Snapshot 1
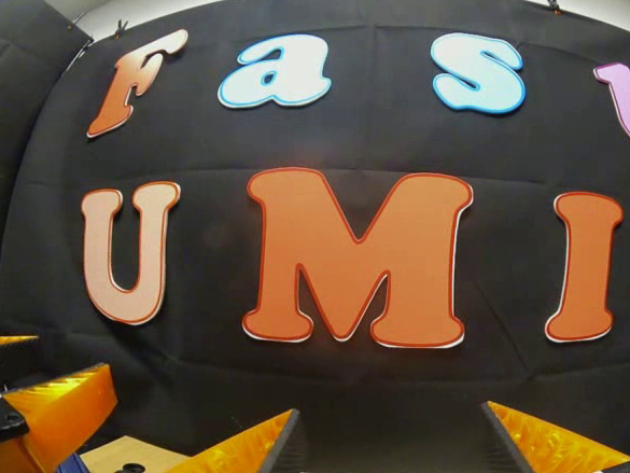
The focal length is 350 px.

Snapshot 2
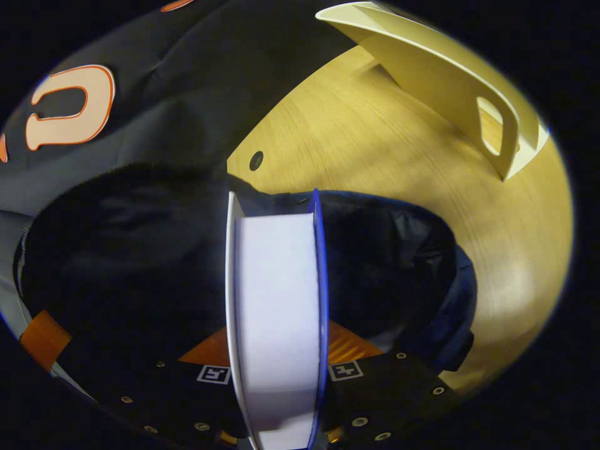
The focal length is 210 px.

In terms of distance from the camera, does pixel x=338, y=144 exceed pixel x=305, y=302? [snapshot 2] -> Yes
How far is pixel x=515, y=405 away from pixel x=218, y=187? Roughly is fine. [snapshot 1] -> 68 cm
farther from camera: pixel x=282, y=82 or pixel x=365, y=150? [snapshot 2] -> Pixel x=282, y=82
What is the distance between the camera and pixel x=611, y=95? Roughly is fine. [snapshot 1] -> 47 cm
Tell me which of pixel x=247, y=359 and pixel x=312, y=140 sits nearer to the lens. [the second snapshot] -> Pixel x=247, y=359
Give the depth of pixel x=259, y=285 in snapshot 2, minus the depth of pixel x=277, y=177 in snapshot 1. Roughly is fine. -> -48 cm
